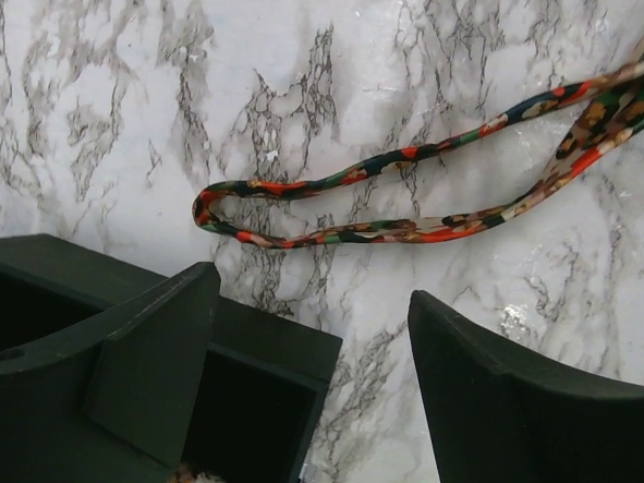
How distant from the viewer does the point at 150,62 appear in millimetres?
298

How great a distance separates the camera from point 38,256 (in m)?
0.272

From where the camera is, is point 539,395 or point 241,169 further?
point 241,169

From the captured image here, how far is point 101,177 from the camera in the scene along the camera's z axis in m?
0.312

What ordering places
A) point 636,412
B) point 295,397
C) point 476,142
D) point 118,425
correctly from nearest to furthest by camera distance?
point 636,412 < point 118,425 < point 295,397 < point 476,142

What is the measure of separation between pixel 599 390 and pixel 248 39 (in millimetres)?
288

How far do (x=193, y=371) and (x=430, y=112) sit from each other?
21.7 cm

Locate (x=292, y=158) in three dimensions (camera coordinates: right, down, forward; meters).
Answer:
(-0.020, -0.056, 0.290)

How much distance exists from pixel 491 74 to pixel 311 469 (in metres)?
0.299

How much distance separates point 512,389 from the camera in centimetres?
7.8

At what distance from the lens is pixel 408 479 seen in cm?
30.2

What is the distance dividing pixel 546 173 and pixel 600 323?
10.4 cm

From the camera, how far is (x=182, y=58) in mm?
294

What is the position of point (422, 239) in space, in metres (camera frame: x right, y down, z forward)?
(0.058, -0.001, 0.248)

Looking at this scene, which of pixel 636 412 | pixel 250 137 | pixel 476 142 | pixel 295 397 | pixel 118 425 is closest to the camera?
pixel 636 412

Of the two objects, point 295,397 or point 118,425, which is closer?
point 118,425

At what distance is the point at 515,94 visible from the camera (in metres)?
0.266

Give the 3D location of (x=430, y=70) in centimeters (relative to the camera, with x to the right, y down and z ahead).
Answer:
(6.9, -10.9, 27.2)

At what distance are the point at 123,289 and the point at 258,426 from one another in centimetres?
11.9

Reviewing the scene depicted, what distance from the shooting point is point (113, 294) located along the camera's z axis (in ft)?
0.823

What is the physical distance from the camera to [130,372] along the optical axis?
0.095m

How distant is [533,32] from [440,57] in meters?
0.056
